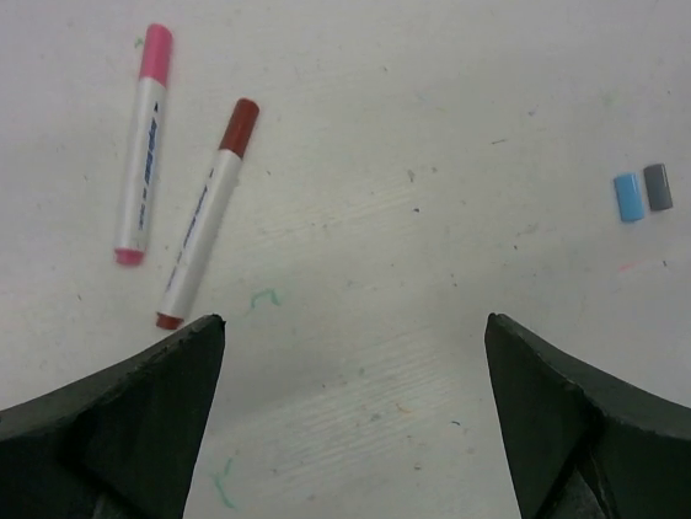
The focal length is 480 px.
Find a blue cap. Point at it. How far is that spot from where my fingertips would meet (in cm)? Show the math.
Where the fingertips would meet: pixel (362, 324), depth: about 14.8 cm
Blue cap: pixel (628, 191), depth: about 31.1 cm
Ahead = object depth - fingertip depth = 31.1 - 14.8 = 16.3 cm
Right of the fingertips: about 16.5 cm
Down from the fingertips: about -5.9 cm
Distance = sqrt(ahead^2 + right^2 + down^2) = sqrt(16.3^2 + 16.5^2 + (-5.9)^2) = 23.9 cm
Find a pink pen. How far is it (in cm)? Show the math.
Location: (130, 237)
Opposite edges: (127, 265), (160, 25)
Size in the image = sqrt((160 - 127)^2 + (265 - 25)^2) = 242 px
Actual size: about 12.3 cm
Depth = focal length * actual size / size in the image = 480 * 12.3 / 242 = 24.4 cm
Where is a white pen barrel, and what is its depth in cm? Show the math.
Location: (215, 194)
Opposite edges: (171, 316), (231, 151)
Size in the image = sqrt((231 - 171)^2 + (316 - 151)^2) = 176 px
Actual size: about 8.6 cm
Depth = focal length * actual size / size in the image = 480 * 8.6 / 176 = 23.5 cm
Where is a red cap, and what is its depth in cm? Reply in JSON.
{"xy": [246, 111], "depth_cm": 24.8}
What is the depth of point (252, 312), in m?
0.24
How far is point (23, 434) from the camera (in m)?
0.06
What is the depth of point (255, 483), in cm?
23.5
